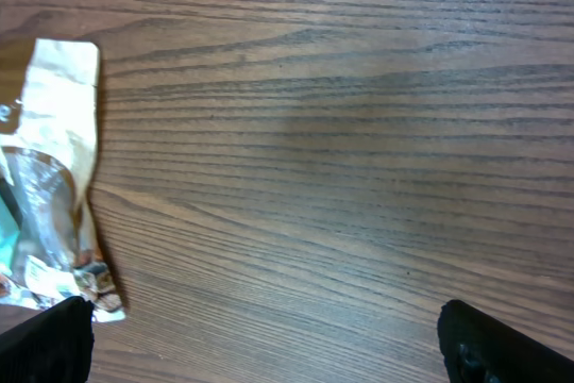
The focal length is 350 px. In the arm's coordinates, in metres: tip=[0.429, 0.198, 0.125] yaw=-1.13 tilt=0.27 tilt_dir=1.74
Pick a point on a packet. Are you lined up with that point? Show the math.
Packet: pixel (16, 85)
Where the gripper would land: (330, 177)
Error right in the image ≈ -0.207 m
Error up in the image ≈ 0.051 m
Image right, in the arm's axes = (cos(yaw), sin(yaw)) = (cos(-1.13), sin(-1.13)) = (0.427, -0.904)
Image up, in the arm's axes = (-sin(yaw), cos(yaw)) = (0.904, 0.427)
Move = error right * image right + error up * image up = -0.207 * (0.427, -0.904) + 0.051 * (0.904, 0.427) = (-0.042, 0.209) m
Target = tip + move = (0.429, 0.198) + (-0.042, 0.209) = (0.387, 0.407) m
Distance to move = sqrt((-0.042)^2 + 0.209^2) = 0.213 m
Lined up (within 0.02 m)? 0.213 >= 0.02, so no
